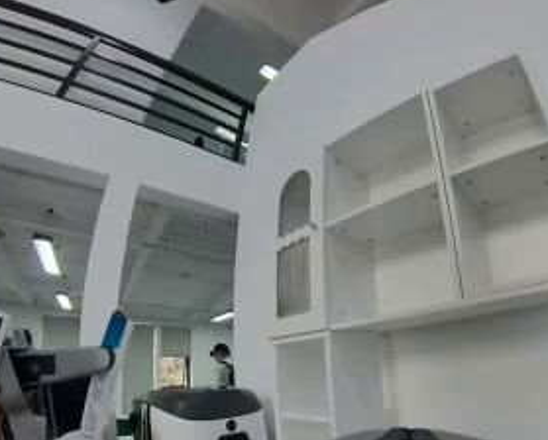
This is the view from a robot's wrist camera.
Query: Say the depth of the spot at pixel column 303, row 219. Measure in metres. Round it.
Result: 1.03 m
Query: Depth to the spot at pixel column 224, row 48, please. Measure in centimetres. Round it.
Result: 451 cm
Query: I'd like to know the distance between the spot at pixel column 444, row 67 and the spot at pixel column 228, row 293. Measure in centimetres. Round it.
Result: 471 cm
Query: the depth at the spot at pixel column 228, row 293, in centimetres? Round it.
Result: 514 cm
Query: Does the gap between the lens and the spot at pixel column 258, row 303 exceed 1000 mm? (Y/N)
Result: Y
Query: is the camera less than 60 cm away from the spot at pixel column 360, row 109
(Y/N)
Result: N
